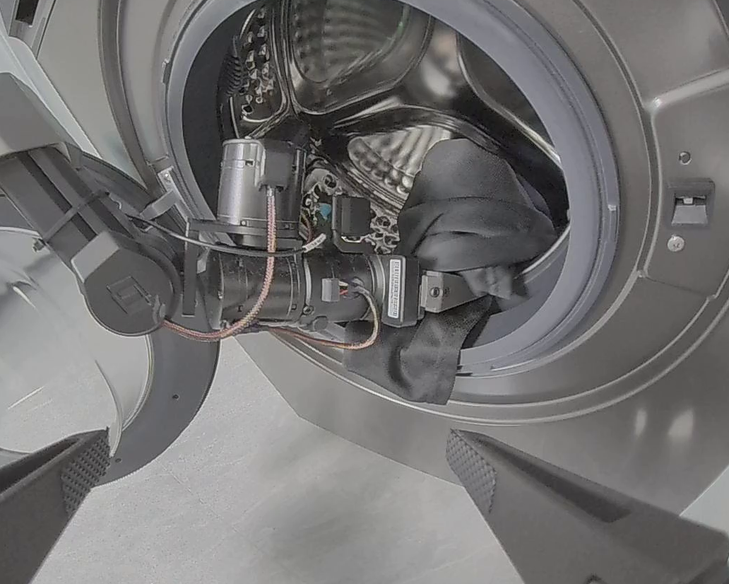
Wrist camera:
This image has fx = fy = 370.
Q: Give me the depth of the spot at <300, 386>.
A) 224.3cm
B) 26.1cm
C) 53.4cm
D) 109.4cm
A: C
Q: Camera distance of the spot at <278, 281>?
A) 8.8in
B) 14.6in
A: A
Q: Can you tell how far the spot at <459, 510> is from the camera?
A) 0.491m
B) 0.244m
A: A
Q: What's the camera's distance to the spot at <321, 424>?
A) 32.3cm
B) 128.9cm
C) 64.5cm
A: C
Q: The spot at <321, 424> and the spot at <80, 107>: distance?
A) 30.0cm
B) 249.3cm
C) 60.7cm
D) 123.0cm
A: C
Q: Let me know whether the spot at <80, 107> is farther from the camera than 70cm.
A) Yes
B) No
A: B
